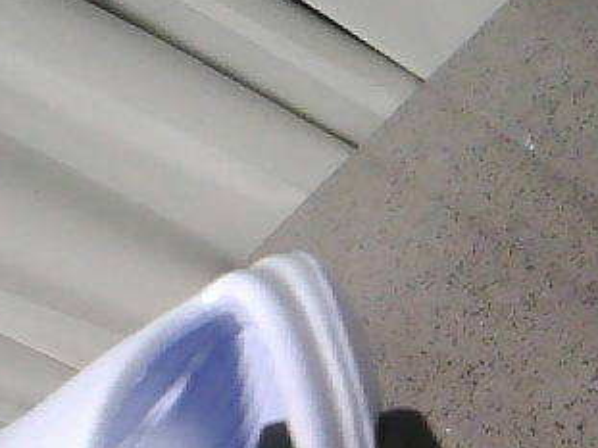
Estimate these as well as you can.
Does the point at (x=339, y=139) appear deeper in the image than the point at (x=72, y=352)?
Nope.

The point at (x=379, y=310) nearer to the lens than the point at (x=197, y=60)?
Yep.

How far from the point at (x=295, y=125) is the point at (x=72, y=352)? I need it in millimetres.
324

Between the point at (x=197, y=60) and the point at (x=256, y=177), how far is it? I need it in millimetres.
99

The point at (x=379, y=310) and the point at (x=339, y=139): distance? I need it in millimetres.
186

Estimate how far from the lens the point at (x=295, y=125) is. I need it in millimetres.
659

